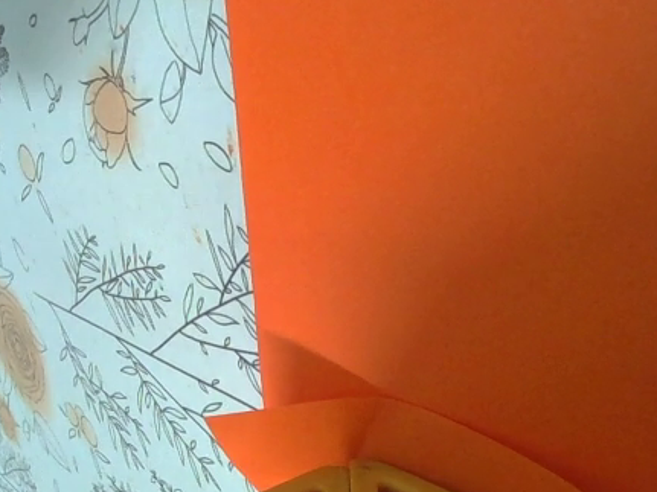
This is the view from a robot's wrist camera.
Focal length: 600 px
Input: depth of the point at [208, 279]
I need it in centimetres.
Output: It's about 10.8 centimetres away.
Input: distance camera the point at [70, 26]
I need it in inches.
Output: 4.7 inches from the camera.
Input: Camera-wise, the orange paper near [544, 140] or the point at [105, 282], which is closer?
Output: The orange paper near [544, 140].
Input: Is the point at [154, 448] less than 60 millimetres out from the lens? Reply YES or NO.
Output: NO
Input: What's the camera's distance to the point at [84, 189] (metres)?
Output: Looks like 0.134 metres.
